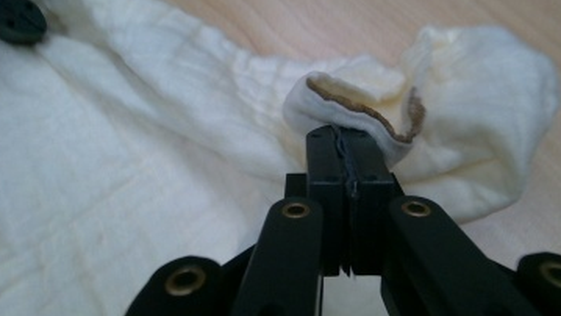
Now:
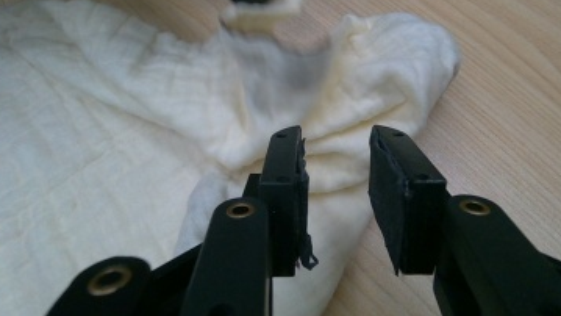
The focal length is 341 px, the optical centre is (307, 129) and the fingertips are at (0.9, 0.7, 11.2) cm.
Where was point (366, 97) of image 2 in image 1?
[446, 146]
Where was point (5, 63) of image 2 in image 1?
[27, 65]
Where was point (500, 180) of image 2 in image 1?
out of view
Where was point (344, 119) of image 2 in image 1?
[418, 170]
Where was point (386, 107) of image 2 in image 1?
[469, 160]
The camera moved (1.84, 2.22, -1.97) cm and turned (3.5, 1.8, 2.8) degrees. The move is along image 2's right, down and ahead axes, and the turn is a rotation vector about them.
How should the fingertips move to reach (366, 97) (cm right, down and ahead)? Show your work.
Same point in image 1: (446, 146)
Lens distortion: small
With the camera's turn undone = (446, 146) rotated by (-3.5, -1.8, -2.8) degrees = (435, 160)
Shift in x = 435 - 366 = 69 px
Pixels from centre = 435 - 307 = 128 px
Depth = (focal length * move right - pixels from centre * move ahead) / shift = (341 * 1.84 - 128 * (-1.97)) / 69 = (627.44 - (-252.16)) / 69 = 879.6 / 69 = 12.7 cm
Right of the camera = (x - centre x) * depth / focal length = (366 - 307) * 12.7 / 341 = 2.2 cm
Down from the camera = (y - centre y) * depth / focal length = (97 - 129) * 12.7 / 341 = -1.2 cm
From the fingertips = (right, down, depth) - fingertips = (2.2, -1.2, 12.7) - (0.9, 0.7, 11.2) = (1.3, -1.9, 1.5) cm
Between the fingers? no
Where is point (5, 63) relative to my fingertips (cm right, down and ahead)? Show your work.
Same point in image 1: (27, 65)
Lens distortion: small
With the camera's turn undone = (27, 65) rotated by (-3.5, -1.8, -2.8) degrees = (9, 99)
Shift in y = 99 - 63 = 36 px
Pixels from centre = 99 - 129 = -30 px
Depth = (focal length * move down - pixels from centre * move ahead) / shift = (341 * 2.22 - (-30) * (-1.97)) / 36 = (757.02 - 59.1) / 36 = 697.92 / 36 = 19.4 cm
Right of the camera: about -17.4 cm
Down from the camera: about -3.8 cm
From the fingertips = (right, down, depth) - fingertips = (-17.4, -3.8, 19.4) - (0.9, 0.7, 11.2) = (-18.3, -4.5, 8.2) cm
Between the fingers? no
